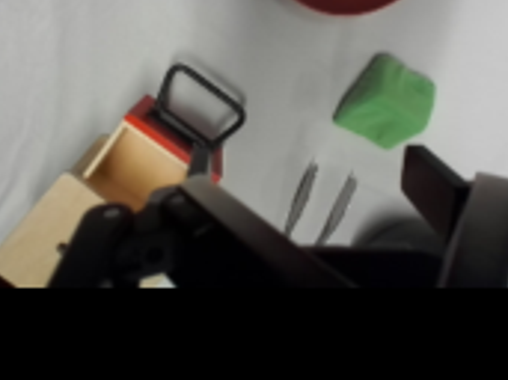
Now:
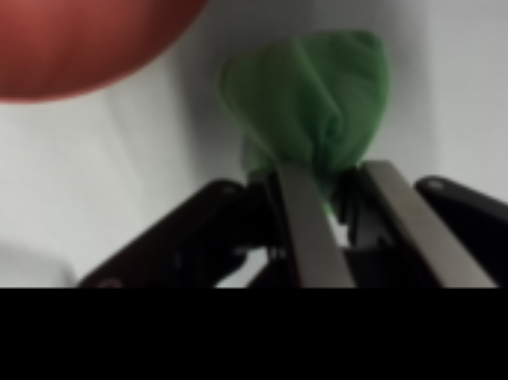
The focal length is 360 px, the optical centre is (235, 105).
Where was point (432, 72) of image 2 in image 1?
[442, 62]
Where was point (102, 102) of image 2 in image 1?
[301, 24]
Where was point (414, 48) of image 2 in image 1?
[439, 49]
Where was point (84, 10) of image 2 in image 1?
out of view
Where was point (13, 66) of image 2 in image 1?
out of view
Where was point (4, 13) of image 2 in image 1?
out of view
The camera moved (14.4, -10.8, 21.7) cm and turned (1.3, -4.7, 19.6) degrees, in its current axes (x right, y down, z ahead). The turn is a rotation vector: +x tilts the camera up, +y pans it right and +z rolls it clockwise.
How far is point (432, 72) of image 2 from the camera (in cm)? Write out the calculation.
In image 1: (442, 62)
Lens distortion: small
With the camera's turn undone = (442, 62) rotated by (-1.3, 4.7, -19.6) degrees = (455, -7)
Disparity in y = -7 - 72 = -79 px
Pixels from centre = -7 - 105 = -112 px
Depth = (focal length * move down - pixels from centre * move ahead) / disparity = (360 * (-10.8) - (-112) * 21.7) / (-79) = (-3888 - (-2430.4)) / (-79) = -1457.6 / (-79) = 18.5 cm
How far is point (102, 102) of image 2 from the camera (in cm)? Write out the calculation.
In image 1: (301, 24)
Lens distortion: small
With the camera's turn undone = (301, 24) rotated by (-1.3, 4.7, -19.6) degrees = (301, 9)
Disparity in x = 301 - 102 = 199 px
Pixels from centre = 301 - 235 = 66 px
Depth = (focal length * move right - pixels from centre * move ahead) / disparity = (360 * 14.4 - 66 * 21.7) / 199 = (5184 - 1432.2) / 199 = 3751.8 / 199 = 18.9 cm
